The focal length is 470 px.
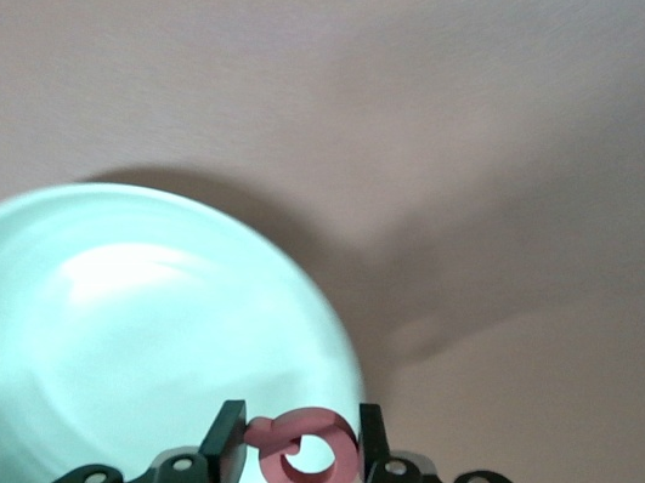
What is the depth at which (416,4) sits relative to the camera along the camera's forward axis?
0.18m

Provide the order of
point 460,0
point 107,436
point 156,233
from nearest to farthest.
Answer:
point 460,0 < point 156,233 < point 107,436

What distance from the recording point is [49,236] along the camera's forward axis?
205 millimetres

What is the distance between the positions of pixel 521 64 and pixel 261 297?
14.3 cm

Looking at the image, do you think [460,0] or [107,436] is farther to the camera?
[107,436]

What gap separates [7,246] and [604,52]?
0.26 metres

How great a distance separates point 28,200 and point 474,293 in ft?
0.61

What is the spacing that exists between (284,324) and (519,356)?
4.34 inches

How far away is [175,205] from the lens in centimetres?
18.3

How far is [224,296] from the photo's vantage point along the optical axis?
0.21 m

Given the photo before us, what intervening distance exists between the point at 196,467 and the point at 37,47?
0.580 ft

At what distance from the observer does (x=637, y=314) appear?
20.6cm

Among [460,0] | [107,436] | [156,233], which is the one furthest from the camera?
[107,436]

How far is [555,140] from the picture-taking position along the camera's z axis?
18.9 centimetres

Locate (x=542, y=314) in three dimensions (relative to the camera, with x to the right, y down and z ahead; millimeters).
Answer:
(100, 33, 209)

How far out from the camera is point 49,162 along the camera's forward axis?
8.10 inches

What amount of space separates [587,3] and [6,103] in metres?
0.23

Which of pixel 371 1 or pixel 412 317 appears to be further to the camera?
pixel 412 317

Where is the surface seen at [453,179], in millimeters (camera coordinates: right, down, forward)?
(55, -26, 196)

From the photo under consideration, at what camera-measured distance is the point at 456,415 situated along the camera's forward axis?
226 mm

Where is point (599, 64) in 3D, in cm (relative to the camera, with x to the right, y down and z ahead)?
(10.6, -6.8, 18.1)

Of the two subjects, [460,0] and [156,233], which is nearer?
[460,0]

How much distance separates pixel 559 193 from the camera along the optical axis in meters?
0.20
